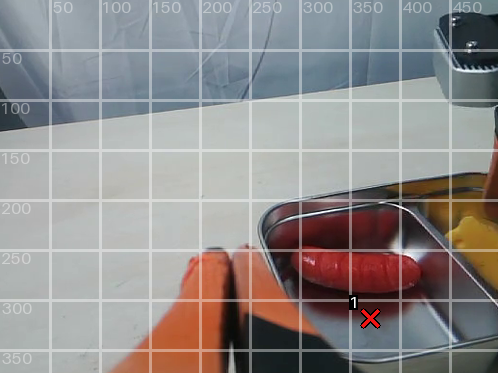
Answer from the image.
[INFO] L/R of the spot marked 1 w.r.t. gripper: Right.
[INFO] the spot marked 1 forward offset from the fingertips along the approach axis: 7.1 inches.
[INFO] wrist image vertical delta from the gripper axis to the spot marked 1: 6.1 inches down.
